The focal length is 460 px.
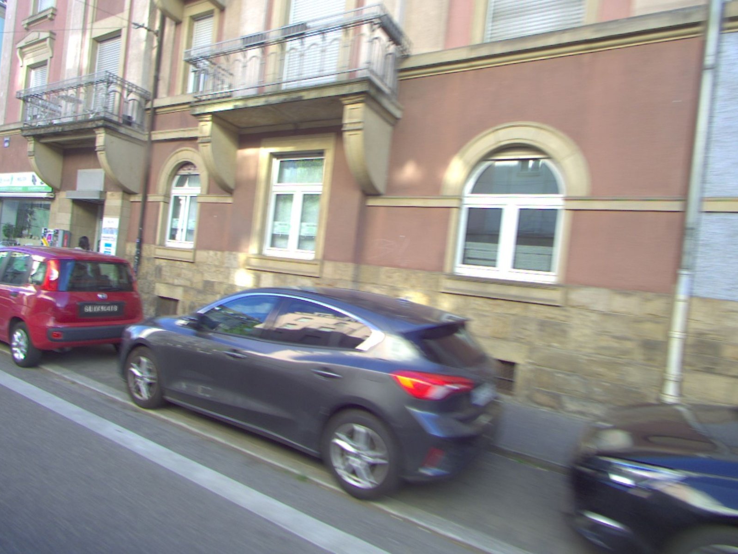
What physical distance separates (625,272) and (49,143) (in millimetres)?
13576

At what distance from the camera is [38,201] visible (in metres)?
13.7

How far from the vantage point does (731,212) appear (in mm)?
5580

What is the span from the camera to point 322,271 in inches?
315

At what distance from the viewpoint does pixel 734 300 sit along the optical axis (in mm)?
5563

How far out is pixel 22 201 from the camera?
558 inches

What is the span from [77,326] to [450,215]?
556cm

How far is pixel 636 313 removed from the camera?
5.97 m

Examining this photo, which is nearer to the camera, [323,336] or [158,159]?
[323,336]

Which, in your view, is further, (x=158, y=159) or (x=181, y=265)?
(x=158, y=159)

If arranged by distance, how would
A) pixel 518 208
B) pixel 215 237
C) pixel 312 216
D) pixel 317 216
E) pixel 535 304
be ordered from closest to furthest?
pixel 535 304
pixel 518 208
pixel 317 216
pixel 312 216
pixel 215 237

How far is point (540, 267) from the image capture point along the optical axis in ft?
22.5

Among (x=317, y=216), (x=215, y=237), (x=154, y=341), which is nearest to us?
(x=154, y=341)

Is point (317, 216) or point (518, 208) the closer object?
point (518, 208)

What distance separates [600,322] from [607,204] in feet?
4.93

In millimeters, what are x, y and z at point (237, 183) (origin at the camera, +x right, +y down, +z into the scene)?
(-2695, -1822, 9204)

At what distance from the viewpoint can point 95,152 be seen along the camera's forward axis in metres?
10.4

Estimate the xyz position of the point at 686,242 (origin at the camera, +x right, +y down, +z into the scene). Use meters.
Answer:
(3.89, -0.40, 5.82)

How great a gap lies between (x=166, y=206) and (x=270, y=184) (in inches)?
134

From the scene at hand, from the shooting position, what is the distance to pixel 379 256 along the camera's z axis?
7.82 metres

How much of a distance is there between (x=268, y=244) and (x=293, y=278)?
1135mm

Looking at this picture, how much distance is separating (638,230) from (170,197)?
379 inches

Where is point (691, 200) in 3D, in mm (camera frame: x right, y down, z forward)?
(3924, -889, 5791)
